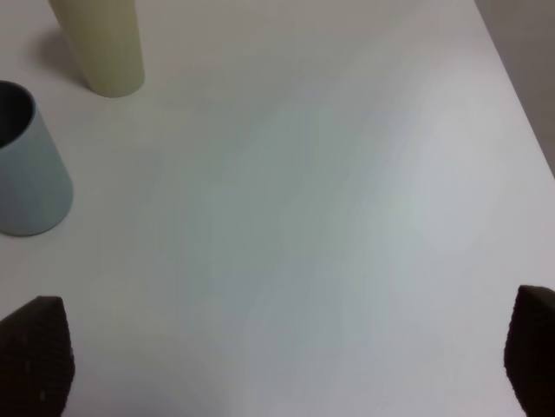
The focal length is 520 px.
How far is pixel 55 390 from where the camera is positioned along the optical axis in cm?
10.4

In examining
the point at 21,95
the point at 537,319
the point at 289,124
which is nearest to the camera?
the point at 537,319

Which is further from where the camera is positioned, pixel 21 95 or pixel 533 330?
pixel 21 95

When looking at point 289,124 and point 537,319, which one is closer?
point 537,319

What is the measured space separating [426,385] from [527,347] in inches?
8.72

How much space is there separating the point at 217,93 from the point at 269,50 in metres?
0.08

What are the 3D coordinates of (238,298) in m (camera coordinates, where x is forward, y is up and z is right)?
(0.337, -0.056, -0.024)

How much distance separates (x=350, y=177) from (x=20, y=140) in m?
0.23

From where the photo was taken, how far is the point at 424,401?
12.18 inches

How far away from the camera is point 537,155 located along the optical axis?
0.43 m

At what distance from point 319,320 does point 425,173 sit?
0.16 m

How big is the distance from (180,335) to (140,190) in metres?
0.12

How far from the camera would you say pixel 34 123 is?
0.29m

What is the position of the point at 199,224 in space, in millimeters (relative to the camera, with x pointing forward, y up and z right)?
(371, -9, -54)

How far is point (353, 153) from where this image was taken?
42.0 cm

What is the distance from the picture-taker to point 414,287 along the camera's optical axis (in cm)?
35.2

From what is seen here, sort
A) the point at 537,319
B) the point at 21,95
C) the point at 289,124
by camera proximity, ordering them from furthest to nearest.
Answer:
the point at 289,124, the point at 21,95, the point at 537,319

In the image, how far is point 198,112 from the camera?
0.44 meters

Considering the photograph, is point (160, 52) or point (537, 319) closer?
point (537, 319)

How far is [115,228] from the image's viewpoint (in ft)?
1.20

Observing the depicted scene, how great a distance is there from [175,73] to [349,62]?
0.521ft

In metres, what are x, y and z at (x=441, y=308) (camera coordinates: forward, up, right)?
(0.345, -0.063, 0.109)

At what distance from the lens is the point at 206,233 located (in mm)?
366
